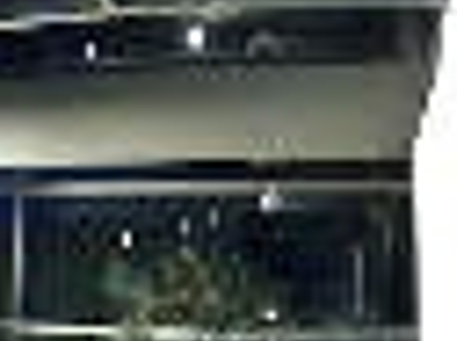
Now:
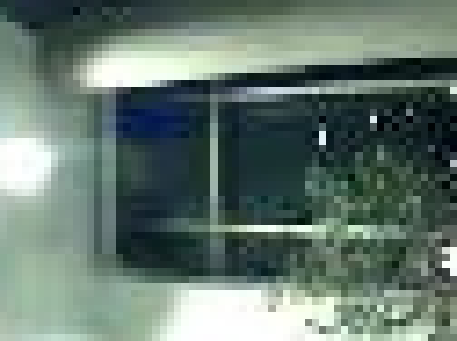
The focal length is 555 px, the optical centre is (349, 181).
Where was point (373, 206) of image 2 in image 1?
[176, 303]
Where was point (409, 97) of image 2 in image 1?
[215, 201]
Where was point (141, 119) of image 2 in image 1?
out of view
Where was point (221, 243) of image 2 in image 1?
out of view
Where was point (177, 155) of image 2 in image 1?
out of view
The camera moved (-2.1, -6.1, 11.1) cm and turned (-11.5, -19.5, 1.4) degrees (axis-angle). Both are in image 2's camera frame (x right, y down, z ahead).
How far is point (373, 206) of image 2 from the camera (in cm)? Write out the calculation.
In image 1: (176, 303)
Lens distortion: too large to triangulate
Depth ≈ 259.0 cm
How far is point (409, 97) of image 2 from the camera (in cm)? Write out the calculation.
In image 1: (215, 201)
Lens distortion: small
Corrected for the turn = (215, 201) rotated by (11.5, 19.5, -1.4) degrees = (406, 89)
Parallax in y = 89 − 97 = -8 px, too small to triangulate
Depth ≈ 392.1 cm
